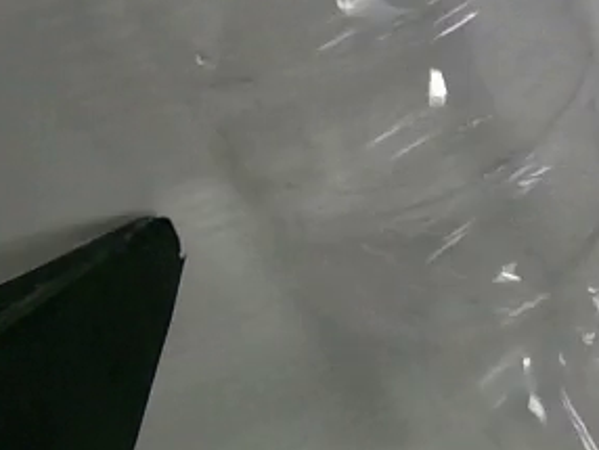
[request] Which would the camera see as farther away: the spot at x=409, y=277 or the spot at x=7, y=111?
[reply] The spot at x=409, y=277
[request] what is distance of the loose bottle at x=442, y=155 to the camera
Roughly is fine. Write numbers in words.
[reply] Seventeen centimetres
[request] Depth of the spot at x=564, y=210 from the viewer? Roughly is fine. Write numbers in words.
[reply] Nineteen centimetres
